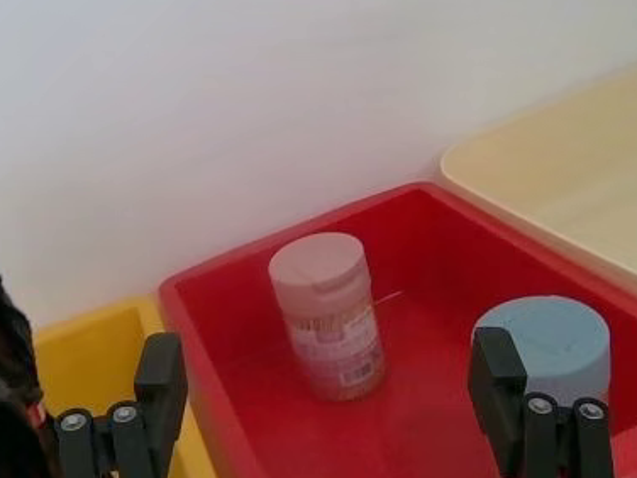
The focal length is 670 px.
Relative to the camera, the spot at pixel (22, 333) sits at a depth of 26.8 centimeters.
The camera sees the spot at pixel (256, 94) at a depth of 39.1 centimeters.
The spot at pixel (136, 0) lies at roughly 34.5 centimeters from the camera.
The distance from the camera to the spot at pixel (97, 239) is 36.9 centimeters.
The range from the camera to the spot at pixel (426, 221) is 43.5 centimeters.
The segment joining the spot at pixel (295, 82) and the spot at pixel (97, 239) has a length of 14.6 centimeters.
